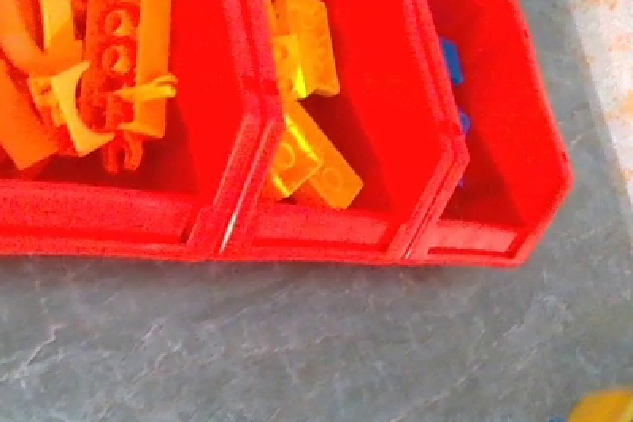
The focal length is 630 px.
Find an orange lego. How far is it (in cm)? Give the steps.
Pixel: (129, 83)
Edge pixels: (85, 32), (168, 36)
Size in pixels = sqrt((168 - 85)**2 + (36 - 32)**2) = 83 px
Physical size ~ 3.7 cm
Distance from the camera = focal length * physical size / size in pixels = 630 * 3.7 / 83 = 28.1 cm
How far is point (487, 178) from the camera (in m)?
0.42
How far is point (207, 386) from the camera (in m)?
0.28
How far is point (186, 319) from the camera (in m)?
0.29
